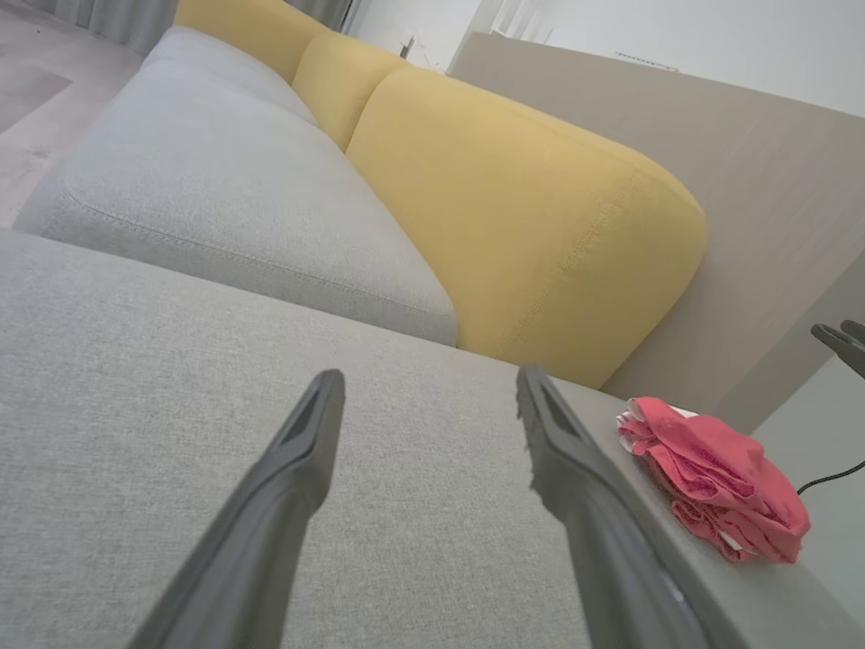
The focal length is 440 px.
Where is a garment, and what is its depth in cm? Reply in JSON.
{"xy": [737, 506], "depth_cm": 36.5}
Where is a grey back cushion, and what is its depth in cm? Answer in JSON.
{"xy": [208, 187], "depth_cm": 53.8}
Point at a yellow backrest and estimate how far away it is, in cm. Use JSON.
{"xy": [553, 223], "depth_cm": 66.6}
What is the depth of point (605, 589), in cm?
6.2
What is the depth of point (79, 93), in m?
1.649
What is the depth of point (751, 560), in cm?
41.1
